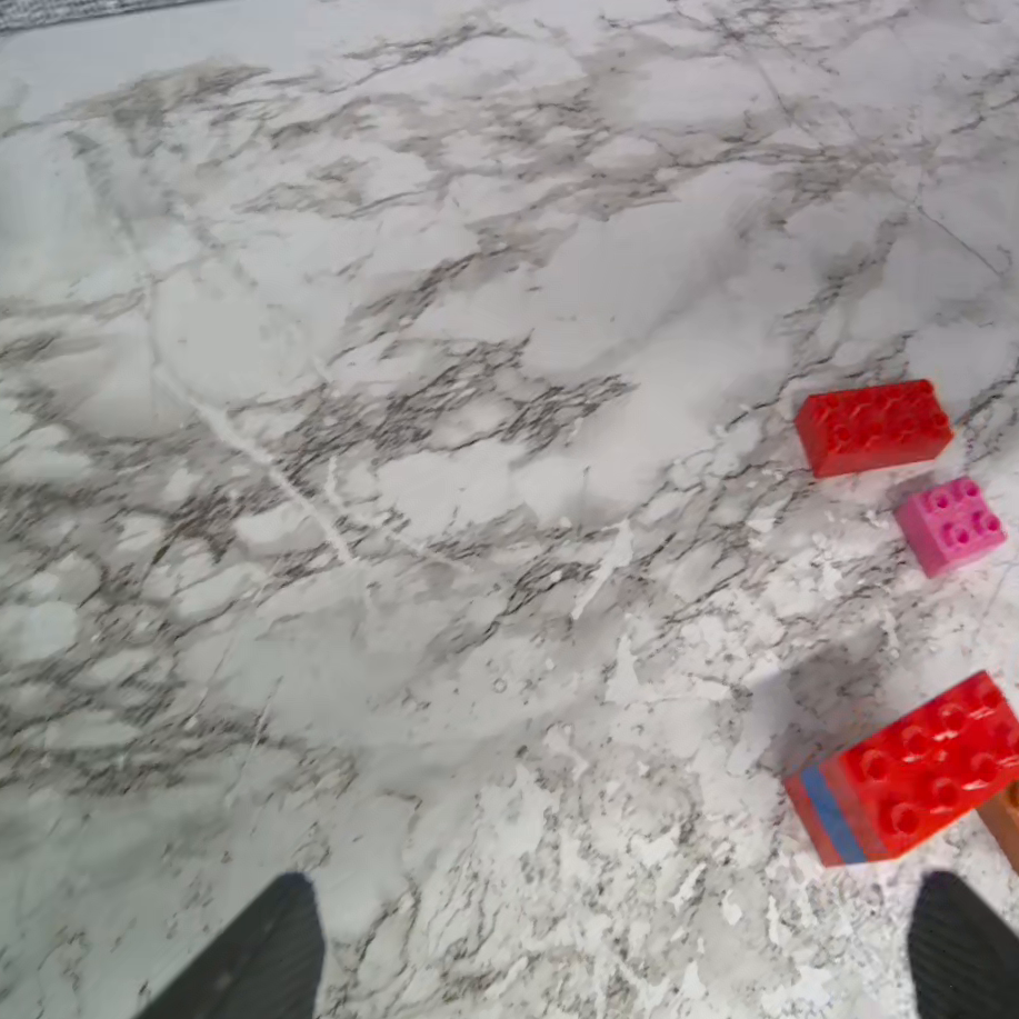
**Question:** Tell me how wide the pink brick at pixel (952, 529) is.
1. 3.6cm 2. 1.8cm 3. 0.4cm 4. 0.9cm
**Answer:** 1.

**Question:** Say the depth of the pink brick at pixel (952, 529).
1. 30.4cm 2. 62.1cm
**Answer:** 1.

